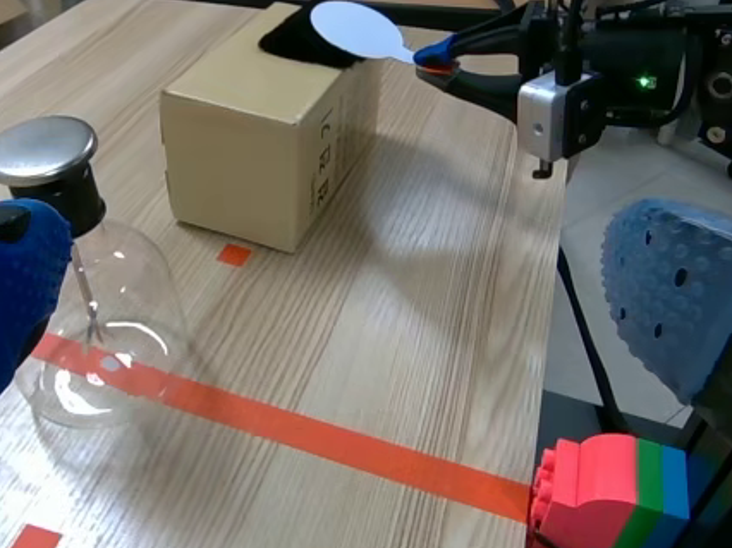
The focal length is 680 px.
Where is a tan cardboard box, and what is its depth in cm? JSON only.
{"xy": [265, 133], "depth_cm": 41.6}
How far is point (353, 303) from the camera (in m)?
0.427
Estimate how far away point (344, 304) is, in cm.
42.6
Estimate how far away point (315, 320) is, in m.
0.417
